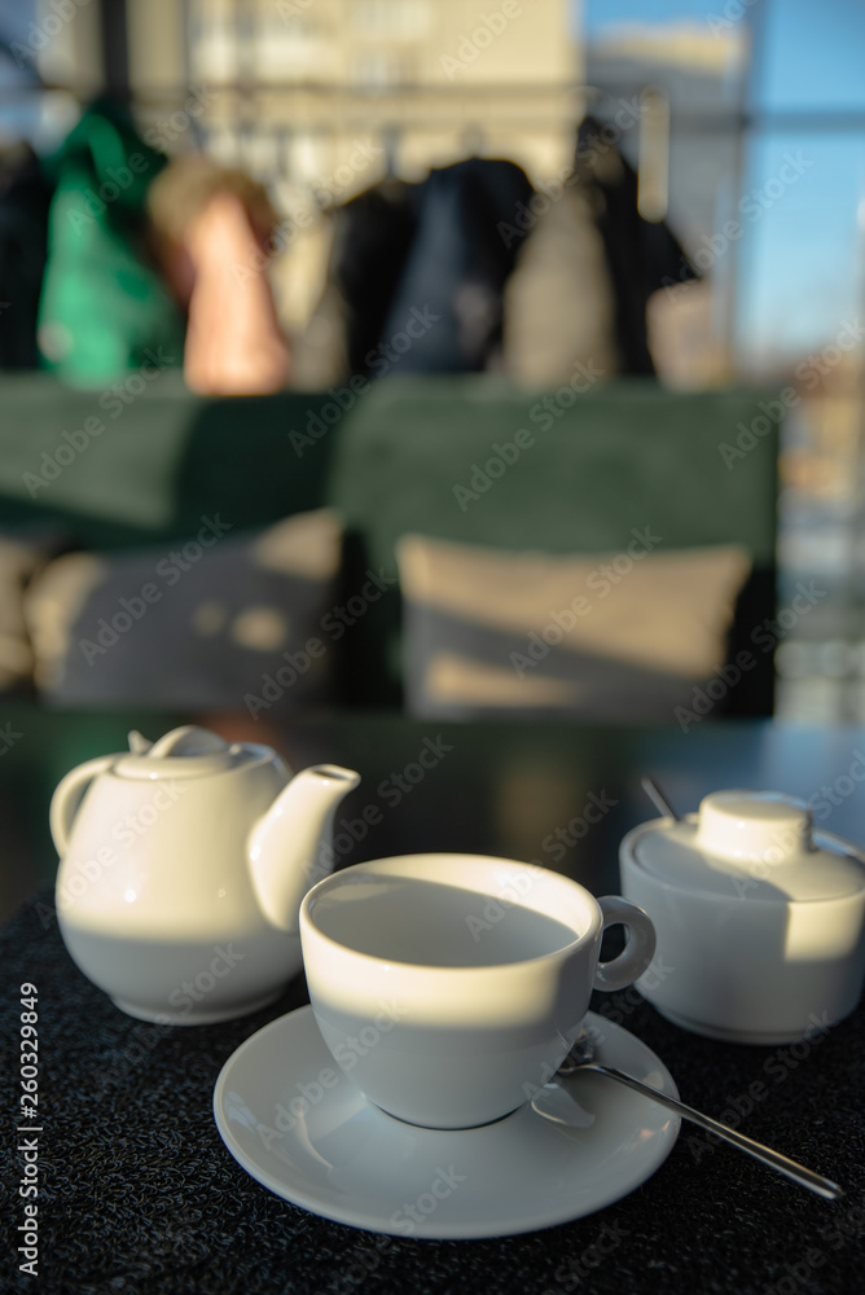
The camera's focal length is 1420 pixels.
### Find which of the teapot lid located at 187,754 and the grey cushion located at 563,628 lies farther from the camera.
the grey cushion

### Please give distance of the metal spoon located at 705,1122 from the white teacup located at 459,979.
around 4 inches

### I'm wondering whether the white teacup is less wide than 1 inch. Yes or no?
no

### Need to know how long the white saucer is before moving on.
around 6 inches

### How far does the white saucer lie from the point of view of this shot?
around 18 inches

